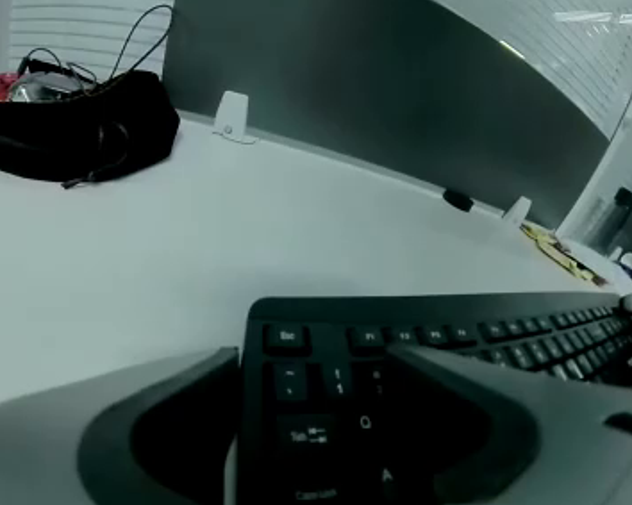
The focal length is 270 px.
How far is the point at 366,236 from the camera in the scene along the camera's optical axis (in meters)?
0.241

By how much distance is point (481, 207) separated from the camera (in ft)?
1.409

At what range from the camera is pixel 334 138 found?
343mm

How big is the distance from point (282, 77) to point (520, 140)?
38.1cm

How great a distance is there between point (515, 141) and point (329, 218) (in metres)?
0.356

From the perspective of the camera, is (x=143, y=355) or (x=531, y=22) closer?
(x=143, y=355)

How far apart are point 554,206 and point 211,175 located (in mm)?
625

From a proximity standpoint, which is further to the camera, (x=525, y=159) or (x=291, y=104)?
(x=525, y=159)

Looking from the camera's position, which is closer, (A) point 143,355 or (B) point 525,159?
(A) point 143,355

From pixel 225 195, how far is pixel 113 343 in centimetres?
14.7

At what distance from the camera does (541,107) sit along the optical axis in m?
0.313

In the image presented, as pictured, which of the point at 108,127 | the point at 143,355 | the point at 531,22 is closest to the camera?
the point at 143,355

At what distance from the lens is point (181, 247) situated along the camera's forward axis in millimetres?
162

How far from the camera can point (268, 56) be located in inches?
10.56

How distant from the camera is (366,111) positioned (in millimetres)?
320

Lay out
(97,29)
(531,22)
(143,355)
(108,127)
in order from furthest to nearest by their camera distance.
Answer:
(531,22)
(97,29)
(108,127)
(143,355)

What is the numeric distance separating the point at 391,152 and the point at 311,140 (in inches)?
4.62

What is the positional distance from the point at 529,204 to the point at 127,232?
59.4 centimetres

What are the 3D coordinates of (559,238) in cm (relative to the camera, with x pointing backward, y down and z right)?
(-48.7, -1.8, 54.9)

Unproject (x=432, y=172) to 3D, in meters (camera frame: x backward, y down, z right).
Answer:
(-0.383, -0.121, 0.181)

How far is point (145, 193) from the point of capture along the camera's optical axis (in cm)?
18.5

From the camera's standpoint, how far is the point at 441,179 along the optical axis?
1.286 feet

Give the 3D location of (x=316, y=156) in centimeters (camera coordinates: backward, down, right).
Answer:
(-35.5, -13.3, 0.1)
